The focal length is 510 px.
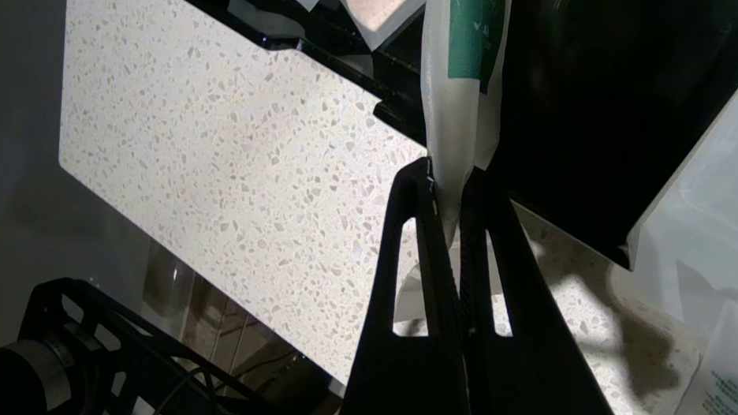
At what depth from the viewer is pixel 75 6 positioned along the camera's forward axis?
11.65 inches

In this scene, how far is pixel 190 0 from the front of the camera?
18.0 centimetres

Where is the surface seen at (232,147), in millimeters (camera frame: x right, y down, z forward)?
(-70, -32, 270)

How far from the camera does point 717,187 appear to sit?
0.542 ft

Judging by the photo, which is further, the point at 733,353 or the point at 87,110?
the point at 87,110

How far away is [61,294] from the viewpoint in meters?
0.51

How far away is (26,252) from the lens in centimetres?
114.7

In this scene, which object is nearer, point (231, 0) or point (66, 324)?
point (231, 0)

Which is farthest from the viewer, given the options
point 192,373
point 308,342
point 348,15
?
point 192,373

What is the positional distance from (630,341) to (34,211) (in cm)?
117.0

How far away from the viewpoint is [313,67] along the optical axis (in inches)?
9.09

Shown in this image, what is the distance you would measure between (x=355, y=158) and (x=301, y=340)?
0.383 ft

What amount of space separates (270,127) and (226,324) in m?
0.58

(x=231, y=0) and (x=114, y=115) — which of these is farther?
(x=114, y=115)

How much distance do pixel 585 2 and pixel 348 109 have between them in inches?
4.22

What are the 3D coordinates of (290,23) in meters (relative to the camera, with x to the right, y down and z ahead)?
(-0.029, -0.068, 0.190)

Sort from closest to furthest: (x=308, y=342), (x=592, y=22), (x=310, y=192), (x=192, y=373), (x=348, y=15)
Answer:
(x=592, y=22)
(x=348, y=15)
(x=310, y=192)
(x=308, y=342)
(x=192, y=373)

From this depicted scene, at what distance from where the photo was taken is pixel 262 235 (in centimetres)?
28.0

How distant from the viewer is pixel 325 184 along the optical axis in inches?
9.75

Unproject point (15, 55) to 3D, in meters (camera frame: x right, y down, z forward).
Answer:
(-0.605, -0.261, 0.911)

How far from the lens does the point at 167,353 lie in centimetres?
47.3

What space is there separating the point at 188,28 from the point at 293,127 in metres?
0.08

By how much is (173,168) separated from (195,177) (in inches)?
0.69
